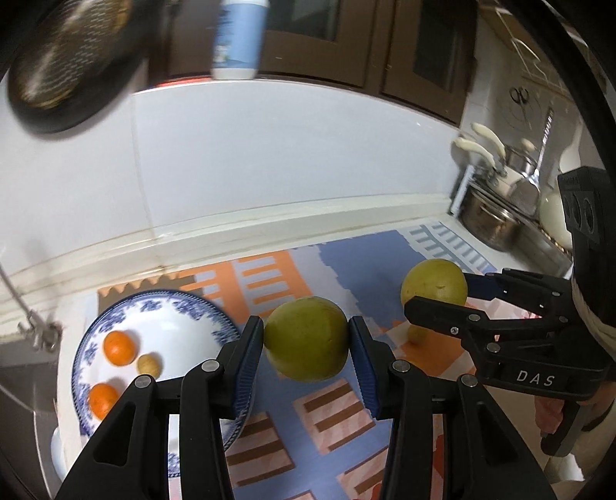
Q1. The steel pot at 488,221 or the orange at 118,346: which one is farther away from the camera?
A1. The steel pot.

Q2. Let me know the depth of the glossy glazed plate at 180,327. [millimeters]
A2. 231 millimeters.

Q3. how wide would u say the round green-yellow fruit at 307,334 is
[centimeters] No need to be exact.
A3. 4 centimeters.

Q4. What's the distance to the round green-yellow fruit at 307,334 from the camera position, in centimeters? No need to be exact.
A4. 10 centimeters.

